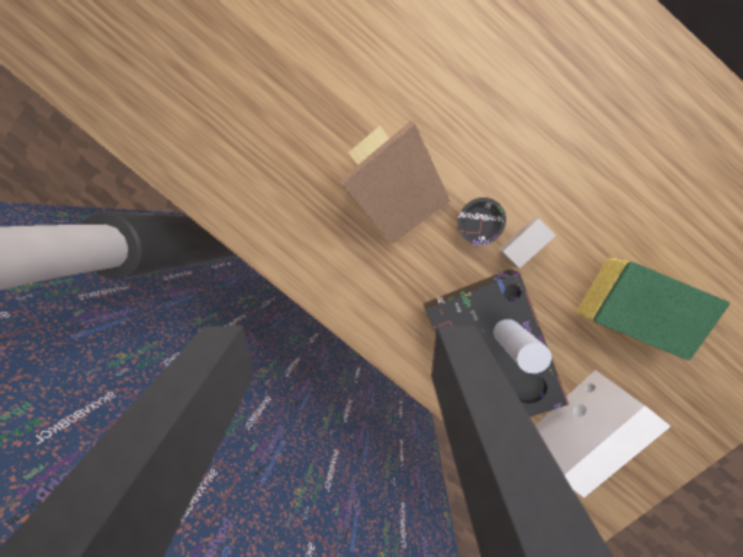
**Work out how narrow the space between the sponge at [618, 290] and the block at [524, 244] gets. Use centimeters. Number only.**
7

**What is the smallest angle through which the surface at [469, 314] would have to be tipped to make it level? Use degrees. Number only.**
0

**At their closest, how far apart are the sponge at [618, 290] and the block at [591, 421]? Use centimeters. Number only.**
6

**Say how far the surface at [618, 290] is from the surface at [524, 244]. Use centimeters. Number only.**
11

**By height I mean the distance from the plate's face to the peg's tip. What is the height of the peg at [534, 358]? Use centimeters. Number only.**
7

